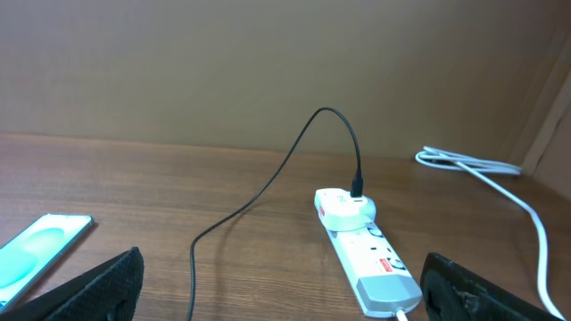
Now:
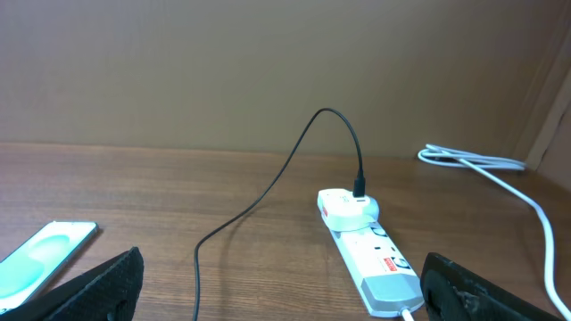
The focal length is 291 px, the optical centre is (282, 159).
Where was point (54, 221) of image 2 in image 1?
[49, 214]
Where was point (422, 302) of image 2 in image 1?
[417, 303]
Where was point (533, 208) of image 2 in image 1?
[528, 212]
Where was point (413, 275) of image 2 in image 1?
[408, 276]
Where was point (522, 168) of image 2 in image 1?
[518, 172]
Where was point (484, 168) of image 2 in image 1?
[480, 171]
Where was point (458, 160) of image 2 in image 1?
[455, 163]
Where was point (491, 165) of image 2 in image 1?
[487, 169]
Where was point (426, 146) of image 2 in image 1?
[424, 148]
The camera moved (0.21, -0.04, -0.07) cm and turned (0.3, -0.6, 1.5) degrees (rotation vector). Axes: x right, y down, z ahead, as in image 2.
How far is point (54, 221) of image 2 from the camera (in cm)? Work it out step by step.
Match in image 1: (49, 214)
Lens distortion: small
With the camera's turn undone = (49, 214) rotated by (-0.3, 0.6, -1.5) degrees = (55, 221)
Disparity in x = 55 − 54 = 1 px, too small to triangulate
Depth ≈ 38.7 cm
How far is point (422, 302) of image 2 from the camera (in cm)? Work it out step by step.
Match in image 1: (417, 303)
Lens distortion: small
With the camera's turn undone = (417, 303) rotated by (-0.3, 0.6, -1.5) degrees = (425, 302)
Disparity in x = 425 − 422 = 3 px, too small to triangulate
Depth ≈ 28.9 cm
